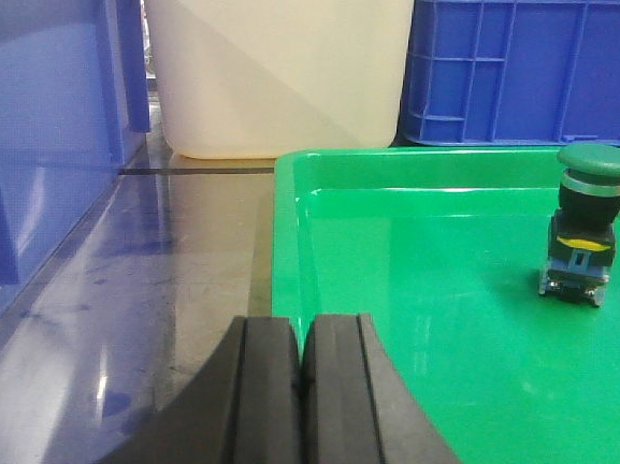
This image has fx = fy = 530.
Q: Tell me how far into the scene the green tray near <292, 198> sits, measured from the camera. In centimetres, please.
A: I'd say 33 centimetres.
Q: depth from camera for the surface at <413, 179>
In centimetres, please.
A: The surface at <413, 179> sits about 42 centimetres away.
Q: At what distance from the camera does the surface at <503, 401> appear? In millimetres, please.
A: It's about 220 millimetres away.
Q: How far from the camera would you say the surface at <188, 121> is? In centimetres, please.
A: Approximately 46 centimetres.
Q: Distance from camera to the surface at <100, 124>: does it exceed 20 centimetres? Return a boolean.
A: True
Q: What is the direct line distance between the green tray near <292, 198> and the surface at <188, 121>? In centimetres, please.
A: Somewhere around 18 centimetres.
